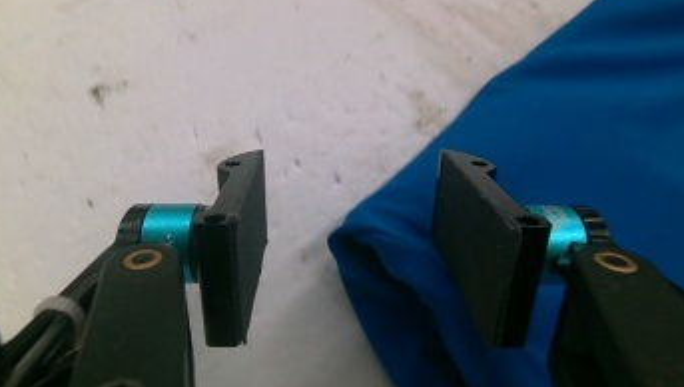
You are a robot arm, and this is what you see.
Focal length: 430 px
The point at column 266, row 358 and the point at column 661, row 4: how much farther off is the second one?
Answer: 9.4 centimetres
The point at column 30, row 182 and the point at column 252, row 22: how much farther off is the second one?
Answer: 4.6 centimetres
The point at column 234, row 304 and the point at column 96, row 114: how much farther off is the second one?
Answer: 6.3 centimetres
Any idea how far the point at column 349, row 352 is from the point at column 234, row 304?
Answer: 4.9 centimetres
